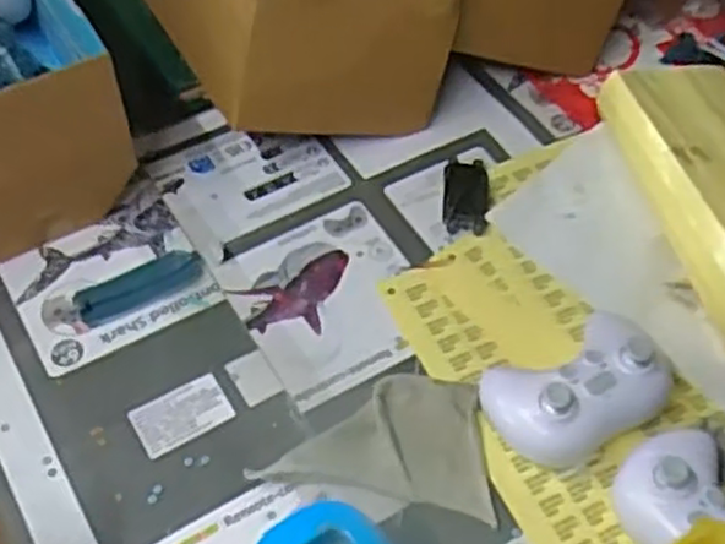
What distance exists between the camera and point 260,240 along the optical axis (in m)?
0.615

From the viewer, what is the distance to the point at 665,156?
1.913ft

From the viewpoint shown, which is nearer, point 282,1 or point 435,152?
point 282,1

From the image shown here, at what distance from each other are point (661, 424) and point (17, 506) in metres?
0.377

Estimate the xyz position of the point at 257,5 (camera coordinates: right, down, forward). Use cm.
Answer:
(-6.8, -17.4, 57.4)

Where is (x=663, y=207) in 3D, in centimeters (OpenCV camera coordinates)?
(20.4, -4.4, 58.6)

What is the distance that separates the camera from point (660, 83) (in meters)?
0.633

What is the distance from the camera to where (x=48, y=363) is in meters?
0.553

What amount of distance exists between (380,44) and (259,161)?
5.04 inches

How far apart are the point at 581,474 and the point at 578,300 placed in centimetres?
12.7

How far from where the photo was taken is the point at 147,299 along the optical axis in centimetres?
58.8

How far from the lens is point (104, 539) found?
482 mm

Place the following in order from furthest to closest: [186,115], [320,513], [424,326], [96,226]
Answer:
[186,115] > [96,226] > [424,326] > [320,513]

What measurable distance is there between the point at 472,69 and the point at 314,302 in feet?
0.888

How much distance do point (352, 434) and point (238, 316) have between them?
11.6cm

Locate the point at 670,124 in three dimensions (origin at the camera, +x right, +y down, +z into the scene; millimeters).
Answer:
(214, -103, 601)

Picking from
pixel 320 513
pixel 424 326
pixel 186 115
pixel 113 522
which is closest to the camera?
pixel 320 513

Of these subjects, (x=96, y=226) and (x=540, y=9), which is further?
(x=540, y=9)

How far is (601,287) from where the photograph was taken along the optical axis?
1.939 feet

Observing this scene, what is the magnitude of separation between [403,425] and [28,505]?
21.6cm

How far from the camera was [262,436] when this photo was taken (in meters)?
0.525

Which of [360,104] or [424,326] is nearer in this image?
[424,326]

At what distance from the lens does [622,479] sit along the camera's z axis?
0.480 metres
